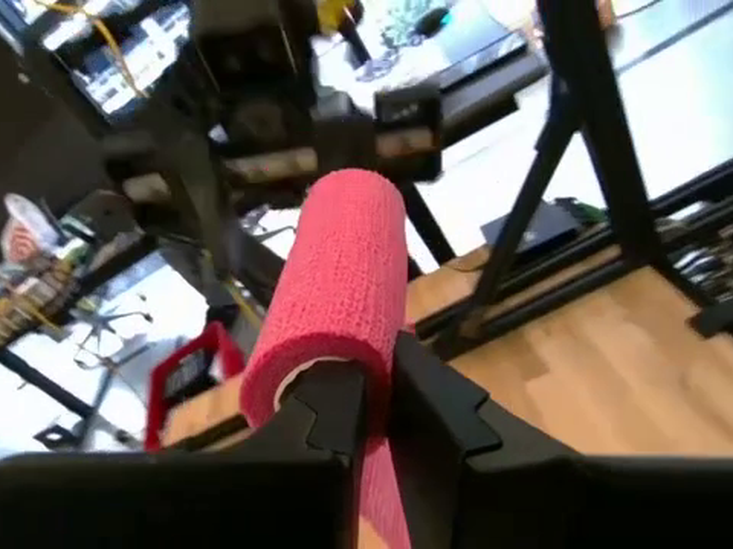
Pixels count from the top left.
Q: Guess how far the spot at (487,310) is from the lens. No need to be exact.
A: 61 centimetres
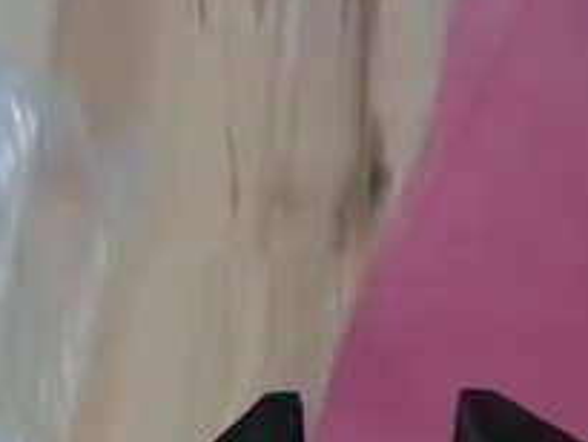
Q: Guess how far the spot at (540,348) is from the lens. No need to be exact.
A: 25 centimetres
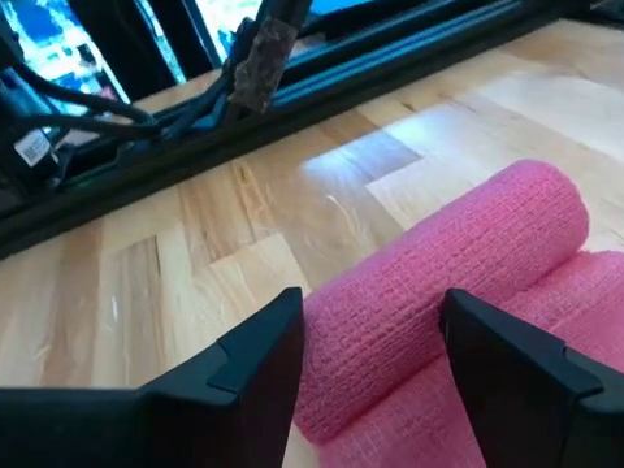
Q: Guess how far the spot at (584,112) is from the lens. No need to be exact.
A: 21 centimetres
